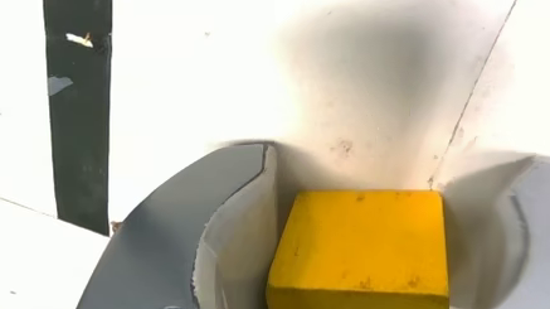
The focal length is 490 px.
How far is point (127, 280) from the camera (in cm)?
8.1
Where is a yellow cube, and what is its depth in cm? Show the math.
Pixel: (361, 268)
Edges: (270, 269), (447, 265)
Span in pixels = sqrt((447 - 270)^2 + (269 - 265)^2) = 177 px
True span ≈ 4.0 cm
Depth = focal length * true span / span in pixels = 490 * 4.0 / 177 = 11.1 cm
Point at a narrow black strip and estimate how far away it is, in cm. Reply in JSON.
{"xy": [77, 57], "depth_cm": 13.6}
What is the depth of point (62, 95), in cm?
14.4
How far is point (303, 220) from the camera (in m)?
0.130
